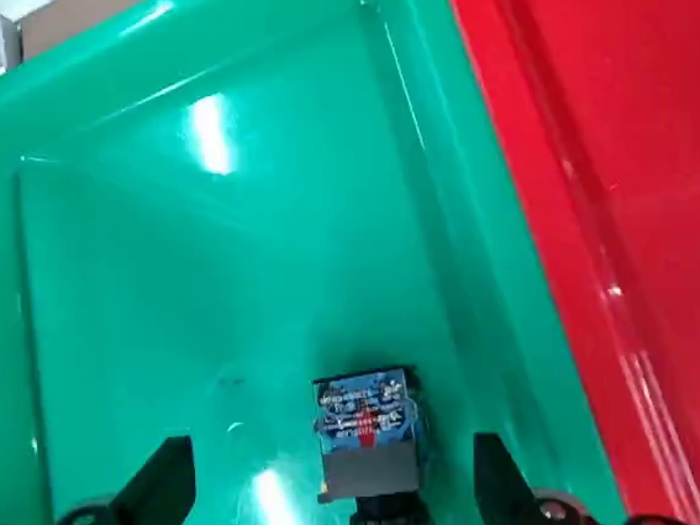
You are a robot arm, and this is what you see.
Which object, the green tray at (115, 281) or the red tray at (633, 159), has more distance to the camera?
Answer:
the green tray
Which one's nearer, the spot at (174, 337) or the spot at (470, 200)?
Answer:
the spot at (470, 200)
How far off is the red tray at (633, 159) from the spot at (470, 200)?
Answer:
approx. 65 mm
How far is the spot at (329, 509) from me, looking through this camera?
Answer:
approx. 185 mm
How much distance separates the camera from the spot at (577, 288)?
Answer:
approx. 146 mm
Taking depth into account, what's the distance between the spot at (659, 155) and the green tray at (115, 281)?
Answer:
approx. 239 mm
